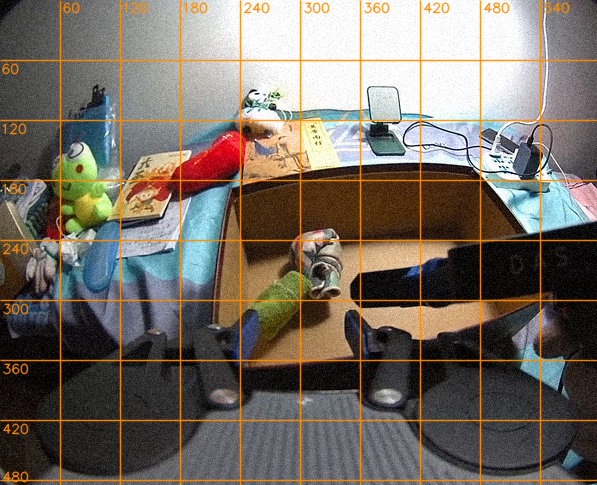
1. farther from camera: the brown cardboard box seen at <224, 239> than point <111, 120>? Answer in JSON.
{"answer": false}
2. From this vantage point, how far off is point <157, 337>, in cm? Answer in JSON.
{"answer_cm": 8.6}
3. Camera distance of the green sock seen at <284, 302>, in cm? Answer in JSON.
{"answer_cm": 26.8}
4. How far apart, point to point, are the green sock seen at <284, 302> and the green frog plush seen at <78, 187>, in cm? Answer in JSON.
{"answer_cm": 48.7}
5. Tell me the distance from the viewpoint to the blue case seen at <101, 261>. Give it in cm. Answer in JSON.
{"answer_cm": 37.0}
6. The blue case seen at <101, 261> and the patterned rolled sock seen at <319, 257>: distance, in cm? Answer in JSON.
{"answer_cm": 36.4}
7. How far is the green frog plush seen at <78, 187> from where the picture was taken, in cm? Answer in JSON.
{"answer_cm": 40.3}
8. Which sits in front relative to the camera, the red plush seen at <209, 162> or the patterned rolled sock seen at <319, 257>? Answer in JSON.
{"answer": "patterned rolled sock"}
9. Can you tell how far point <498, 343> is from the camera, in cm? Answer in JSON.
{"answer_cm": 24.8}
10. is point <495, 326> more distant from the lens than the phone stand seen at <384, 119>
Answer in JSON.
{"answer": false}
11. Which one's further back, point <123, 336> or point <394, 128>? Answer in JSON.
{"answer": "point <394, 128>"}
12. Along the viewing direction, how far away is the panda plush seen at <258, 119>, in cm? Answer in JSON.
{"answer_cm": 53.6}
